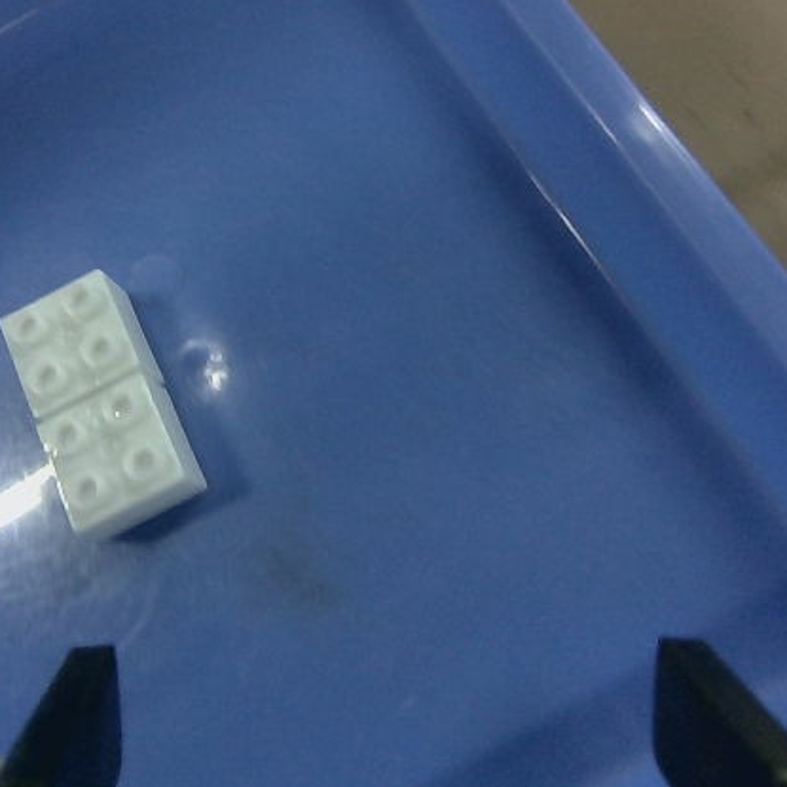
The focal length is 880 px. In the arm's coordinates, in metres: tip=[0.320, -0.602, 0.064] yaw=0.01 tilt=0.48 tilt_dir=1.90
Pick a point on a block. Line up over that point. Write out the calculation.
Block: pixel (120, 454)
Spot straight below the gripper: (408, 670)
Error right in the picture ≈ -0.068 m
Error up in the picture ≈ 0.053 m
Picture right, in the arm's axes = (cos(yaw), sin(yaw)) = (cos(0.01), sin(0.01)) = (1.000, 0.010)
Picture up, in the arm's axes = (-sin(yaw), cos(yaw)) = (-0.010, 1.000)
Move = error right · picture right + error up · picture up = -0.068 · (1.000, 0.010) + 0.053 · (-0.010, 1.000) = (-0.069, 0.052) m
Goal = tip + move = (0.320, -0.602) + (-0.069, 0.052) = (0.251, -0.550) m
Length of the move = √((-0.069)² + 0.052²) = 0.086 m
Lined up to begin with (within 0.02 m)? 0.086 ≥ 0.02, so no
